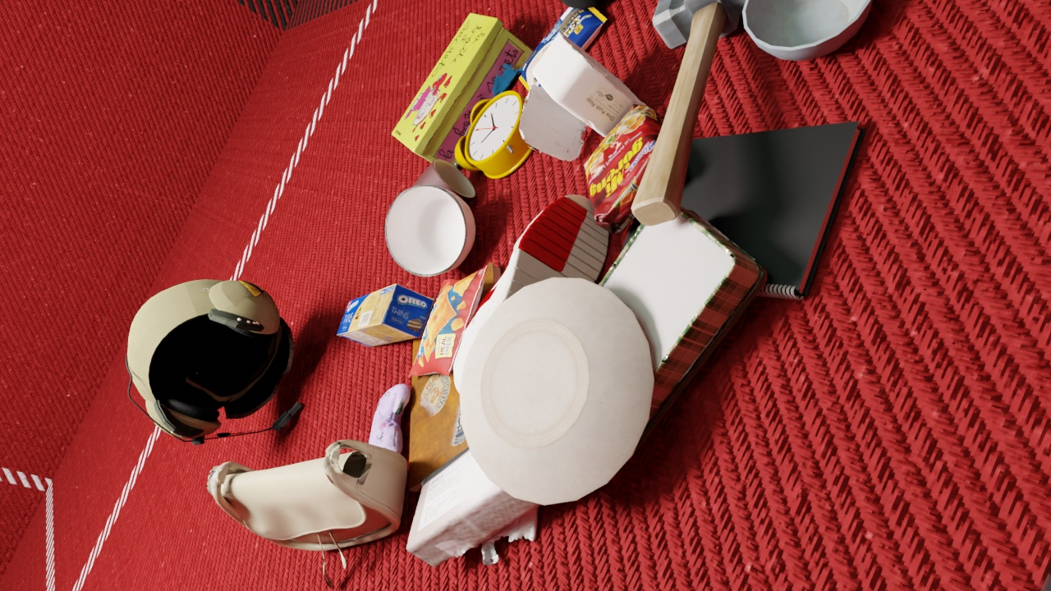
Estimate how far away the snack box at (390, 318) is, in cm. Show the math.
Opposite edges: (343, 315), (428, 315)
Actual span ≈ 11.3 cm
Apparent span = 428 - 343 = 85 px
Focal length ≈ 750 px
Depth = focal length × actual span / apparent span = 750 × 11.3 / 85 = 99.7 cm
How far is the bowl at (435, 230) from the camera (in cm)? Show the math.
Opposite edges: (427, 185), (427, 277)
Actual span ≈ 11.7 cm
Apparent span = 277 - 185 = 92 px
Depth = focal length × actual span / apparent span = 750 × 11.7 / 92 = 95.4 cm
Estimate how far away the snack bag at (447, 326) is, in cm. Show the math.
Opposite edges: (488, 264), (435, 373)
Actual span ≈ 14.1 cm
Apparent span = √((488 - 435)² + (373 - 264)²) = 121 px
Depth = focal length × actual span / apparent span = 750 × 14.1 / 121 = 87.4 cm
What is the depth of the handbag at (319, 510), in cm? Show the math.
Opposite edges: (207, 485), (406, 485)
Actual span ≈ 22.2 cm
Apparent span = 406 - 207 = 199 px
Depth = focal length × actual span / apparent span = 750 × 22.2 / 199 = 83.7 cm
